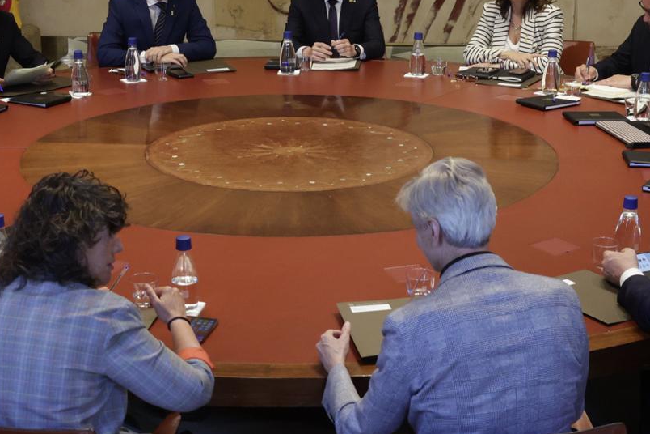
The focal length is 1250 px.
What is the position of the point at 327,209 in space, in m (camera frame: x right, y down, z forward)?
(0.01, -0.02, 3.95)

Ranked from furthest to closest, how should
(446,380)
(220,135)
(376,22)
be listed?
(376,22)
(220,135)
(446,380)

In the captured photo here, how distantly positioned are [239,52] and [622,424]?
7.22m

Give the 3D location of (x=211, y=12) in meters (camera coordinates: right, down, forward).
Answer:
(-0.83, -1.49, 9.08)

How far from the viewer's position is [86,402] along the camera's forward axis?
269 centimetres

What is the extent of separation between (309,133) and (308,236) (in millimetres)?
1286

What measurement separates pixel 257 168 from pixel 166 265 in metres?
1.04

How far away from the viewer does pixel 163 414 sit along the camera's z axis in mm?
4141

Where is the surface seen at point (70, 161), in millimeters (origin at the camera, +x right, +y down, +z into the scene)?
(-917, -200, 4471)

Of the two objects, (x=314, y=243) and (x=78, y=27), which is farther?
(x=78, y=27)

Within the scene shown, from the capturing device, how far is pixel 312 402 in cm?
290

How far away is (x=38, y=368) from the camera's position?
2.63 m

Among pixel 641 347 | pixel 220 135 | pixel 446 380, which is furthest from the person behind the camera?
pixel 220 135

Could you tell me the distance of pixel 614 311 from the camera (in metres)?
3.17

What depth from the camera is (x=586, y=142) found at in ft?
15.5

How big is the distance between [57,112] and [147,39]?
4.04 ft

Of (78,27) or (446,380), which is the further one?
(78,27)

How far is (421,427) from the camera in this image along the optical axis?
2.66 meters

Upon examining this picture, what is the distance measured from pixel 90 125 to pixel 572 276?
7.78 feet

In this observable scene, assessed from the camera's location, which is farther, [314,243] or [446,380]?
[314,243]

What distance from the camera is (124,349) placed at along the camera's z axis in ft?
8.68

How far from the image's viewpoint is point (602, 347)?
3035mm

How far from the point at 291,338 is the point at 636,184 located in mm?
1662
